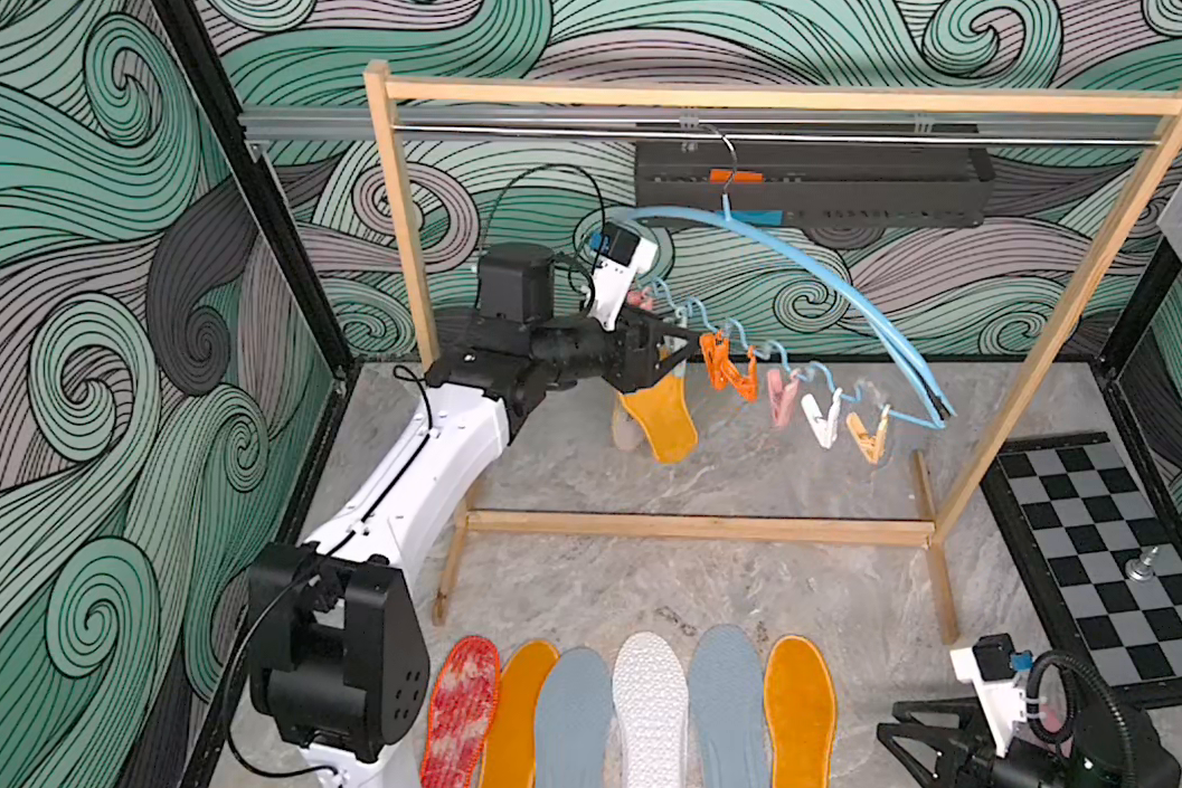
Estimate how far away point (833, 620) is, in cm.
97.0
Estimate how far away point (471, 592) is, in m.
0.99
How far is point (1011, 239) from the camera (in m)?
1.11
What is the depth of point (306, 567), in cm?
49.1
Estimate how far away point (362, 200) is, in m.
1.07
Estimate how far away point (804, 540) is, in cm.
102.9
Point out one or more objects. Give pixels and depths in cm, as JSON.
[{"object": "red patterned insole", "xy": [464, 684], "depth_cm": 90.6}, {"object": "beige insole", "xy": [627, 432], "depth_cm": 99.5}, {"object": "white insole", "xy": [651, 694], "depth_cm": 89.7}, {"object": "pink microphone", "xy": [1048, 709], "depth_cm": 66.8}, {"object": "wooden clothes rack", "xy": [937, 538], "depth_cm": 100.4}, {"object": "black white chessboard", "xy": [1123, 591], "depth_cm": 94.1}]
